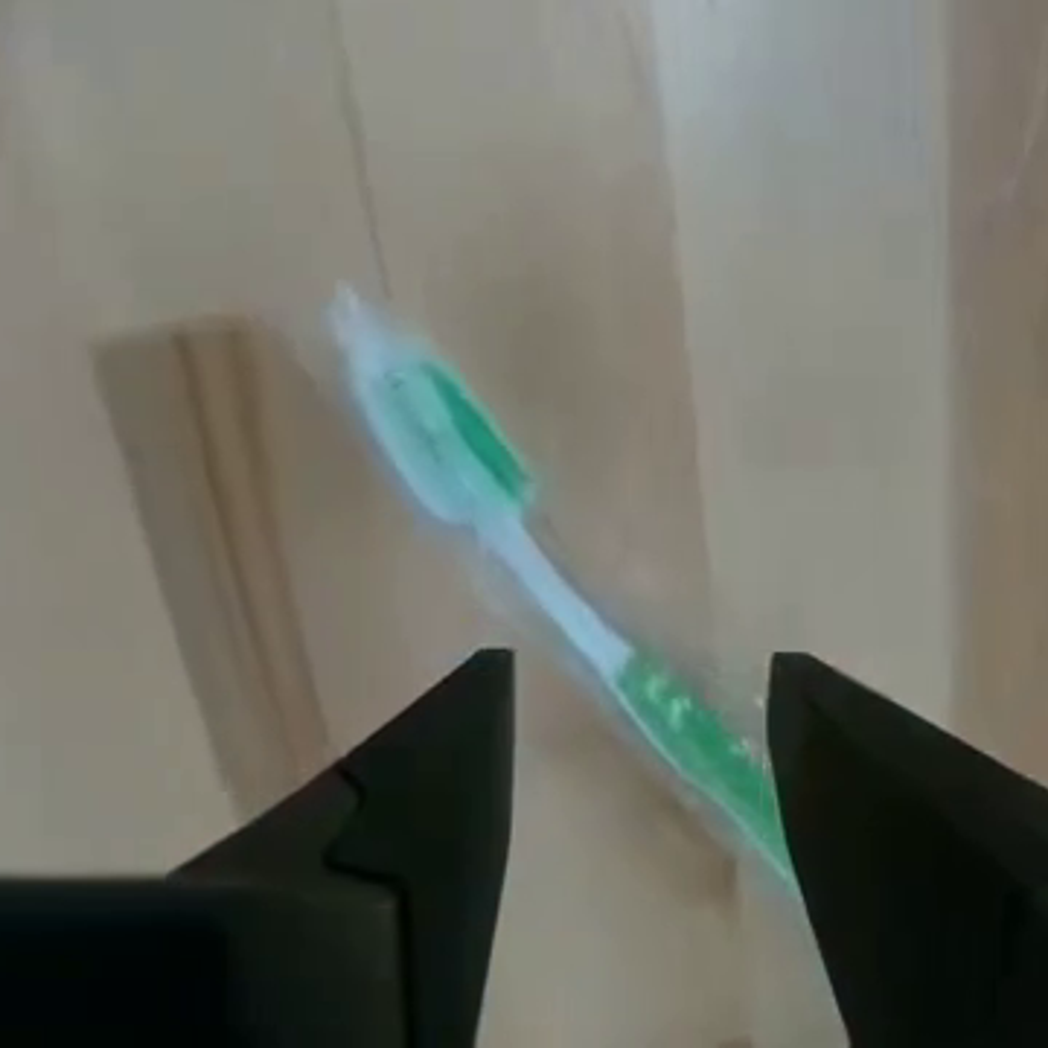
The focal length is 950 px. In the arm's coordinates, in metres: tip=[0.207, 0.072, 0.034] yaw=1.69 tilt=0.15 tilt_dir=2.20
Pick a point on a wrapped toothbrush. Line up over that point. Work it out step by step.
Wrapped toothbrush: at (528, 569)
Where the gripper would land: (575, 555)
Gap right in the image ~ -0.008 m
Gap up in the image ~ -0.002 m
Image right, in the arm's axes = (cos(yaw), sin(yaw)) = (cos(1.69), sin(1.69)) = (-0.119, 0.993)
Image up, in the arm's axes = (-sin(yaw), cos(yaw)) = (-0.993, -0.119)
Move = gap right * image right + gap up * image up = -0.008 * (-0.119, 0.993) + (-0.002) * (-0.993, -0.119) = (0.003, -0.008) m
New position = tip + move = (0.207, 0.072) + (0.003, -0.008) = (0.210, 0.064) m
Length of the move = sqrt(0.003**2 + (-0.008)**2) = 0.009 m
Lined up already (within 0.02 m)? 0.009 < 0.02, so yes
